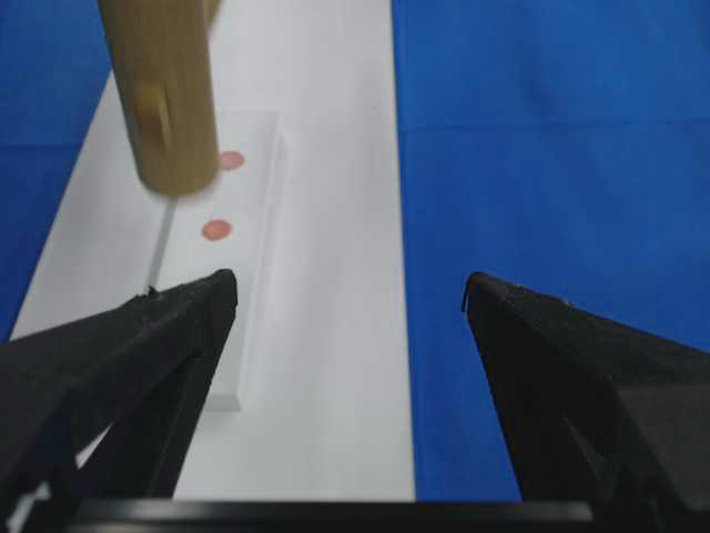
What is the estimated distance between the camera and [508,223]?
443mm

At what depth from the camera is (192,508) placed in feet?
0.269

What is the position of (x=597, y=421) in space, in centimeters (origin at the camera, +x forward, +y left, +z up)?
(9.4, -3.4, -2.1)

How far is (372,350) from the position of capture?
1.244 feet

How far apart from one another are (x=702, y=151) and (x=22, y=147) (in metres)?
0.480

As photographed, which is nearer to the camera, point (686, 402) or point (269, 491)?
point (686, 402)

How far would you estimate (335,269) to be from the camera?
1.370 feet

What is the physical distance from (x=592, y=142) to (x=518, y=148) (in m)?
0.052

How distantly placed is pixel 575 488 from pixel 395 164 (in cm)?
36.9

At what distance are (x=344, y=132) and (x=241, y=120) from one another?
73 mm

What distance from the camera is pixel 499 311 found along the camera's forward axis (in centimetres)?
13.8

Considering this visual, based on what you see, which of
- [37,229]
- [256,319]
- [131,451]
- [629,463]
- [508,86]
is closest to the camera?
[629,463]

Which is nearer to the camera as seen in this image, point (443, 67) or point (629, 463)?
point (629, 463)

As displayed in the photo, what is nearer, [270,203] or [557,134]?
[270,203]

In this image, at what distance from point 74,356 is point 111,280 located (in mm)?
331

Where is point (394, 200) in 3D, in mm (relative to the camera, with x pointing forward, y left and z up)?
(453, -33, 40)

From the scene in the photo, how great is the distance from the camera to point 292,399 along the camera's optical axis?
0.362 meters

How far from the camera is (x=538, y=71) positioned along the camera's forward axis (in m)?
0.545

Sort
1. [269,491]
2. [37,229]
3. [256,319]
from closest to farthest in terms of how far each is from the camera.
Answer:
[269,491] → [256,319] → [37,229]

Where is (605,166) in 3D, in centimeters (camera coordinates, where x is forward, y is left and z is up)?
(47.3, -17.6, 6.5)

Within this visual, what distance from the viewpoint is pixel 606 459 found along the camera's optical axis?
3.63 inches

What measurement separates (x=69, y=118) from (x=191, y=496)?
0.328m

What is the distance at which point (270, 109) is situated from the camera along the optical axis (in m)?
0.522
